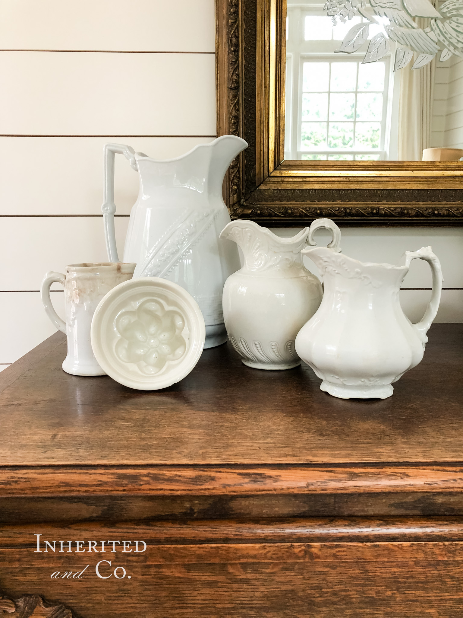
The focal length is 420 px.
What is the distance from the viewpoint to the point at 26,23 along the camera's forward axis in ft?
2.96

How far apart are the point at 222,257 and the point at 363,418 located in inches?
15.0

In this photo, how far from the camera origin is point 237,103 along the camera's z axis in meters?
0.89

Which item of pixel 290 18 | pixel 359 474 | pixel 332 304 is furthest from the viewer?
pixel 290 18

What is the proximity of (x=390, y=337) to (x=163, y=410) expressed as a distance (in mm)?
293

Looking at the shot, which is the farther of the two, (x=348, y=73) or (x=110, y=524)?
(x=348, y=73)

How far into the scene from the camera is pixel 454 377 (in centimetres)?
62

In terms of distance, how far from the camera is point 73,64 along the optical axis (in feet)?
3.00

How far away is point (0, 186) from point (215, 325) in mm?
622

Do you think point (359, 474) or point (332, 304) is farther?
point (332, 304)

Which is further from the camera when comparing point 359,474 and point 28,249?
point 28,249

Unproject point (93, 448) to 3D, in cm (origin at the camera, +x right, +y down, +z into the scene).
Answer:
(-14, 14, 41)

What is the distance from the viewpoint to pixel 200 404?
529 mm

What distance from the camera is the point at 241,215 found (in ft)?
3.04

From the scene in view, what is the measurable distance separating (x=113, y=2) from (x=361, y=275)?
83cm

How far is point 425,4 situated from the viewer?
0.86m

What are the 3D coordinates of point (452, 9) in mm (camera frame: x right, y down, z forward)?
(455, -616, 858)

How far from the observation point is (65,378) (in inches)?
24.5

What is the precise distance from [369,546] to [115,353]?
38 cm

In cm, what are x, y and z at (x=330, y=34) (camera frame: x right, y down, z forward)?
(21, -57, 87)

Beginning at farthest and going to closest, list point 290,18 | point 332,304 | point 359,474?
point 290,18 → point 332,304 → point 359,474

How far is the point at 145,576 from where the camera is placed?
38 centimetres

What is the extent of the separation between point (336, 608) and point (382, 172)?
82 cm
